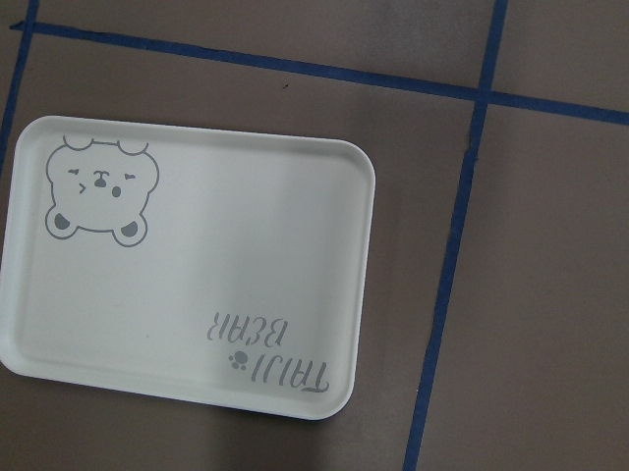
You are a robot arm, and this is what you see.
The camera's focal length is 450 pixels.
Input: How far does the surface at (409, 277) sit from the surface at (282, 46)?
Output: 21.9 cm
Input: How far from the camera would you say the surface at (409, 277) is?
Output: 36.5 cm
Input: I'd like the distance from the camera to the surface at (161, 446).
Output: 38.0 cm
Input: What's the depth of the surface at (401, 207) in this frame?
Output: 36.7 cm
